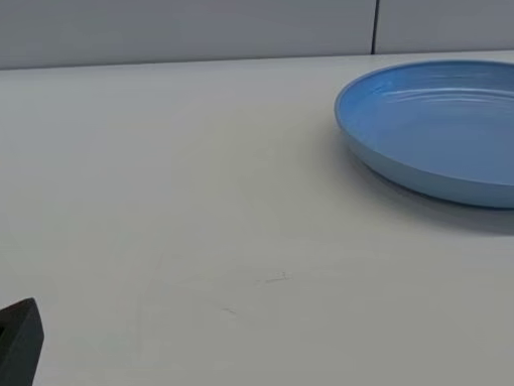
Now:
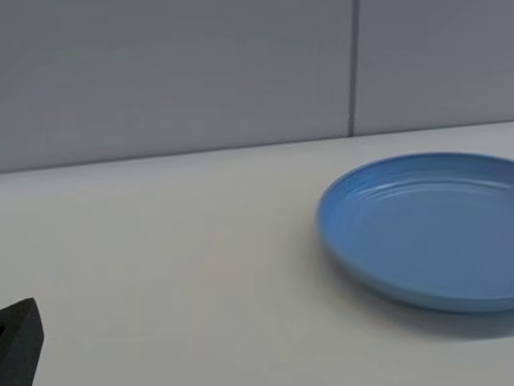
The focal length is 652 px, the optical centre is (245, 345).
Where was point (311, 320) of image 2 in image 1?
[328, 211]
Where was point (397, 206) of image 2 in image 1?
[424, 111]
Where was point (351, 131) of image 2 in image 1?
[373, 49]
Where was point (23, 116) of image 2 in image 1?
[23, 7]
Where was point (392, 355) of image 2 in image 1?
[418, 244]
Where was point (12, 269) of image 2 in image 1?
out of view
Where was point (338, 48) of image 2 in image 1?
out of view
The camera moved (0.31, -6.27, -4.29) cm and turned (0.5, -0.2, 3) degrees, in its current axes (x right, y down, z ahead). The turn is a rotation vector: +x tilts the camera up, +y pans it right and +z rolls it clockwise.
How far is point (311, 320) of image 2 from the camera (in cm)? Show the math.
In image 1: (328, 211)
Lens distortion: small
Corrected for the turn = (328, 211) rotated by (-0.5, 0.2, -3) degrees = (323, 213)
Parallax in y = 213 - 320 = -107 px
Pixels from centre = 213 - 345 = -132 px
Depth = (focal length × move down - pixels from centre × move ahead) / parallax = (652 × (-6.27) - (-132) × (-4.29)) / (-107) = (-4088.04 - 566.28) / (-107) = -4654.32 / (-107) = 43.5 cm
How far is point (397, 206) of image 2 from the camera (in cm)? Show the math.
In image 1: (424, 111)
Lens distortion: small
Corrected for the turn = (424, 111) rotated by (-0.5, 0.2, -3) degrees = (414, 108)
Parallax in y = 108 - 206 = -98 px
Pixels from centre = 108 - 345 = -237 px
Depth = (focal length × move down - pixels from centre × move ahead) / parallax = (652 × (-6.27) - (-237) × (-4.29)) / (-98) = (-4088.04 - 1016.73) / (-98) = -5104.77 / (-98) = 52.1 cm
